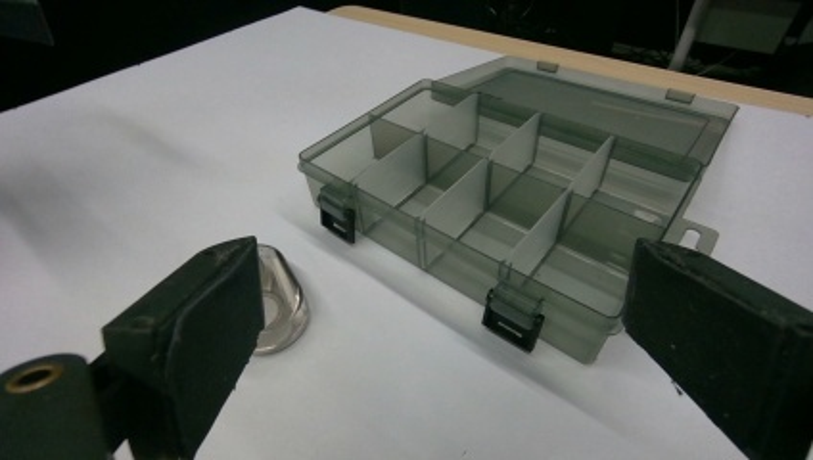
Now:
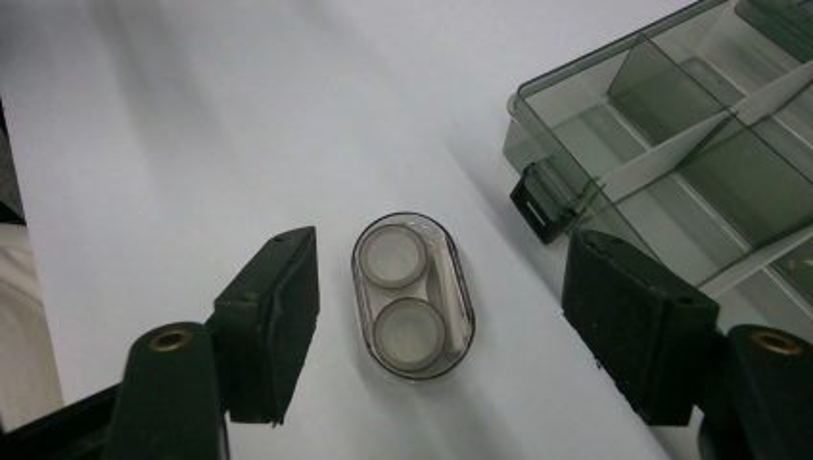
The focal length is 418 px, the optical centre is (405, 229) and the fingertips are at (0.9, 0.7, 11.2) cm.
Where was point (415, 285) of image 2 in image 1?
[265, 283]
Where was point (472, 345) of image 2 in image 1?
[312, 316]
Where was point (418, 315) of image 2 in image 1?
[264, 301]
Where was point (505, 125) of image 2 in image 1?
[306, 184]
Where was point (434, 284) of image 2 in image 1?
[272, 280]
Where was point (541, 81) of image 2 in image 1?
[315, 149]
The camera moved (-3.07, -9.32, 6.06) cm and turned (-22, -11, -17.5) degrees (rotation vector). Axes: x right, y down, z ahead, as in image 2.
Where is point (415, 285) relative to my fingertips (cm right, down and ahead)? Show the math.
Match in image 1: (265, 283)
Lens distortion: small
Without the rotation = (265, 283) rotated by (22, 11, 17.5) degrees = (361, 90)
Parallax in y = 90 − 285 = -195 px
Pixels from centre = 90 − 229 = -139 px
Depth = (focal length × move down − pixels from centre × move ahead) ÷ parallax = (418 × (-9.32) − (-139) × 6.06) ÷ (-195) = (-3895.76 − (-842.34)) ÷ (-195) = -3053.42 ÷ (-195) = 15.7 cm
Right of the camera = (x − centre x) × depth ÷ focal length = (415 − 405) × 15.7 ÷ 418 = 0.4 cm
Down from the camera = (y − centre y) × depth ÷ focal length = (285 − 229) × 15.7 ÷ 418 = 2.1 cm
Offset = (right, down, depth) − fingertips = (0.4, 2.1, 15.7) − (0.9, 0.7, 11.2) = (-0.5, 1.4, 4.5) cm
Between the fingers? no
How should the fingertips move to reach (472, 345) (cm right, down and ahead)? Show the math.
Match in image 1: (312, 316)
Lens distortion: small
Without the rotation = (312, 316) rotated by (22, 11, 17.5) degrees = (396, 136)
Parallax in y = 136 − 345 = -209 px
Pixels from centre = 136 − 229 = -93 px
Depth = (focal length × move down − pixels from centre × move ahead) ÷ parallax = (418 × (-9.32) − (-93) × 6.06) ÷ (-209) = (-3895.76 − (-563.58)) ÷ (-209) = -3332.18 ÷ (-209) = 15.9 cm
Right of the camera = (x − centre x) × depth ÷ focal length = (472 − 405) × 15.9 ÷ 418 = 2.5 cm
Down from the camera = (y − centre y) × depth ÷ focal length = (345 − 229) × 15.9 ÷ 418 = 4.4 cm
Offset = (right, down, depth) − fingertips = (2.5, 4.4, 15.9) − (0.9, 0.7, 11.2) = (1.6, 3.7, 4.7) cm
Between the fingers? no
